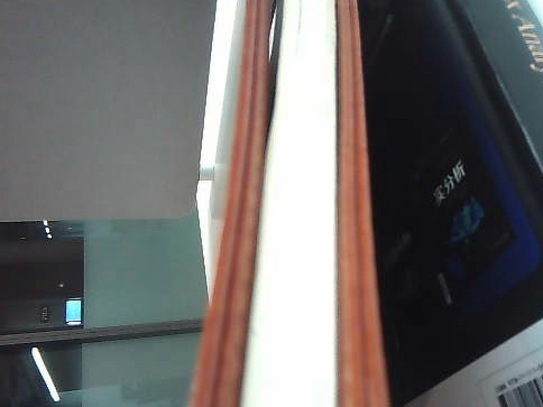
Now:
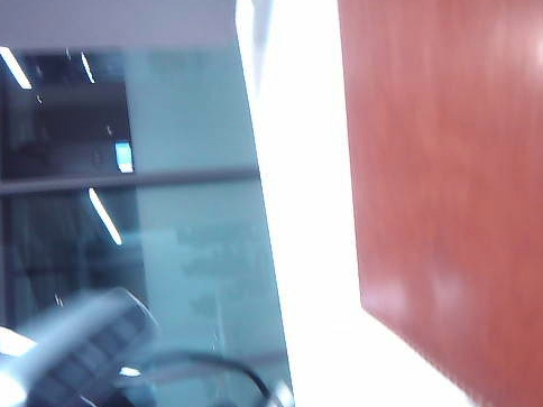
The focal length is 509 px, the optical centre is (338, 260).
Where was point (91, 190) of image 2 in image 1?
[34, 348]
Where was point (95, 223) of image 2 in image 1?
[34, 382]
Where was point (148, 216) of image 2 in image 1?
[92, 373]
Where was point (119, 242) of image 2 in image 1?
[57, 401]
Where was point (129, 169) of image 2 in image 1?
[77, 325]
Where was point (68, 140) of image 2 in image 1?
[17, 296]
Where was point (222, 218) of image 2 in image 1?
[172, 371]
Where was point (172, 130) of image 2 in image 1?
[126, 284]
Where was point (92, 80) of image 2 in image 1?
[50, 238]
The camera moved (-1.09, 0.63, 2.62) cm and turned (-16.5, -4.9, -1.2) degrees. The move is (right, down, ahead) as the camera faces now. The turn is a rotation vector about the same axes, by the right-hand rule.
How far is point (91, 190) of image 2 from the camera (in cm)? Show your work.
Same point in image 1: (34, 348)
Lens distortion: small
Corrected for the turn = (34, 348) rotated by (16.5, 4.9, 1.2) degrees = (92, 194)
Disparity in y = 194 − 190 = 4 px, too small to triangulate
Estimated depth ≈ 293.2 cm
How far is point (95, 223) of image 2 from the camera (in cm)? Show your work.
Same point in image 1: (34, 382)
Lens distortion: small
Corrected for the turn = (34, 382) rotated by (16.5, 4.9, 1.2) degrees = (96, 226)
Disparity in y = 226 − 223 = 3 px, too small to triangulate
Estimated depth ≈ 292.2 cm
